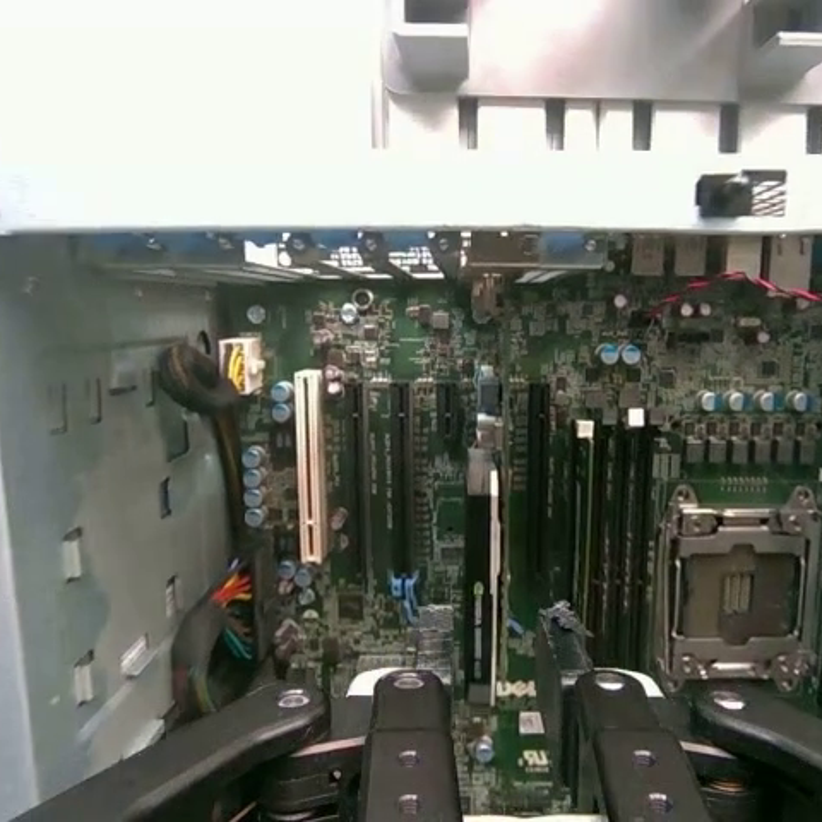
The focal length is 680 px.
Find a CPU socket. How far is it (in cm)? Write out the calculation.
Pixel: (735, 608)
Opposite edges: (658, 587), (816, 589)
Apparent size = sqrt((816 - 658)**2 + (589 - 587)**2) = 158 px
Physical size ~ 7.7 cm
Distance = focal length * physical size / apparent size = 680 * 7.7 / 158 = 33.1 cm
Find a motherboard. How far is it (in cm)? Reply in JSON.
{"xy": [625, 440], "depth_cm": 30.2}
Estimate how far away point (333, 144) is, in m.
0.302
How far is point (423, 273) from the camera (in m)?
0.294
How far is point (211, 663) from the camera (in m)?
0.272
